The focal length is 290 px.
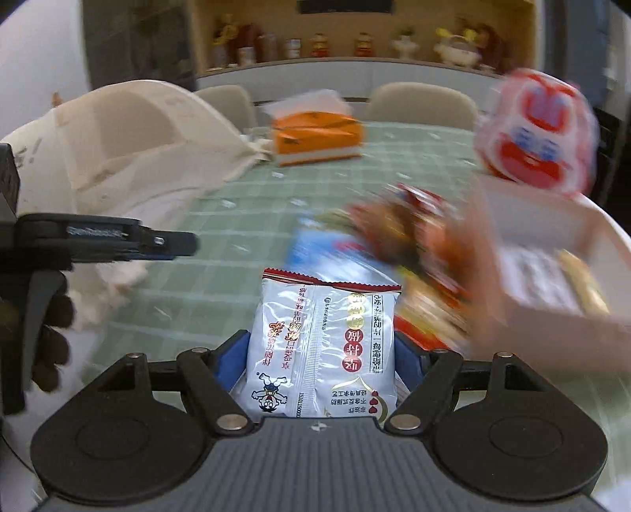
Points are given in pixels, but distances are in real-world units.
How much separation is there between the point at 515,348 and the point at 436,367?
0.468 feet

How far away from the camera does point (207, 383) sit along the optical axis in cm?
6.9

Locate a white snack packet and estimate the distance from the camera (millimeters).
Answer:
[322, 347], 116 millimeters

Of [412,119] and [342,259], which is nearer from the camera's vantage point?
[342,259]

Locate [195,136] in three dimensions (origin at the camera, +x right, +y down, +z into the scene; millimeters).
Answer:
(-225, -236, 464)

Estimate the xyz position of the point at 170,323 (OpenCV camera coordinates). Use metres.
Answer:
(-0.128, 0.050, 0.228)

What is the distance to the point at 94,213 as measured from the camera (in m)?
0.401

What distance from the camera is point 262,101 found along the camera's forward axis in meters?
1.216

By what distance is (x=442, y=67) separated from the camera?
39.42 inches

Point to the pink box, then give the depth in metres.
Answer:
(552,315), 0.144 metres

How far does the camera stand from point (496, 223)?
0.300 metres

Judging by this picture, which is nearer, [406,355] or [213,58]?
[406,355]

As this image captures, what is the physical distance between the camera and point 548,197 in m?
0.261

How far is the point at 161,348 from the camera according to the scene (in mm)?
208

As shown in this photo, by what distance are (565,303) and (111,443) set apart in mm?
333

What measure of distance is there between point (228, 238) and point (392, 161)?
0.316 m

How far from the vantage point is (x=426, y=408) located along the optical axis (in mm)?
60

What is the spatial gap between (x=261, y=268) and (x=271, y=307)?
6.15 inches

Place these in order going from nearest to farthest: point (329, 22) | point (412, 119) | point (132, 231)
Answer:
point (132, 231) < point (412, 119) < point (329, 22)
